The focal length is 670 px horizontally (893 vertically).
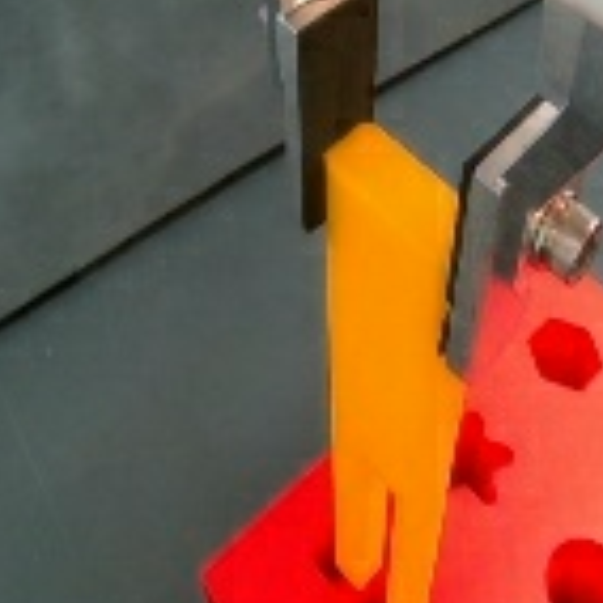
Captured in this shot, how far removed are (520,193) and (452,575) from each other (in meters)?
0.179

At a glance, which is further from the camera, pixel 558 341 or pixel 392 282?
pixel 558 341

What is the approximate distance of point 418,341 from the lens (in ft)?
0.500

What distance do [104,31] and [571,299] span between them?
0.989ft

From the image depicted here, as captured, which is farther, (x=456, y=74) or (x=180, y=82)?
(x=456, y=74)

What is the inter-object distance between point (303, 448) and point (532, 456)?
122mm

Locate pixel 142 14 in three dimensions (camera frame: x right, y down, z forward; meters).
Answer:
(-0.099, -0.134, 0.441)

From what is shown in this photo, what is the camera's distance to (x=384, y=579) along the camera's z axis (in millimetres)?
265

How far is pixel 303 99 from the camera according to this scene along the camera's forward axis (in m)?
0.142

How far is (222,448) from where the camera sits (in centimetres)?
35.7

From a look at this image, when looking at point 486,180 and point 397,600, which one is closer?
point 486,180

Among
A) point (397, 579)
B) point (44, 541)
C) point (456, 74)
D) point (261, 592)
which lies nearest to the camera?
point (397, 579)

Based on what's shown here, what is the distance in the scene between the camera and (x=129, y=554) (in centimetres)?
32.6

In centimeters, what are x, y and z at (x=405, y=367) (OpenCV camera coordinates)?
(2.5, 1.2, 16.0)

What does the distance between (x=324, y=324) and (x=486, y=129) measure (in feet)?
0.613

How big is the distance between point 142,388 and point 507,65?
0.349 metres

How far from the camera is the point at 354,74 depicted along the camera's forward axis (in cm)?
15.0

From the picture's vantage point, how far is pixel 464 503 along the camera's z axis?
27.5 centimetres

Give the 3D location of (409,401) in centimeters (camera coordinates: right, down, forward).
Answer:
(2.7, 1.9, 16.5)

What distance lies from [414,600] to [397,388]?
85 mm

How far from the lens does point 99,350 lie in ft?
1.302

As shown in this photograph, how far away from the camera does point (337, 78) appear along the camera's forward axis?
0.147m

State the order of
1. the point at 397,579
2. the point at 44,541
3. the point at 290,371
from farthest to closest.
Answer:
the point at 290,371 > the point at 44,541 > the point at 397,579
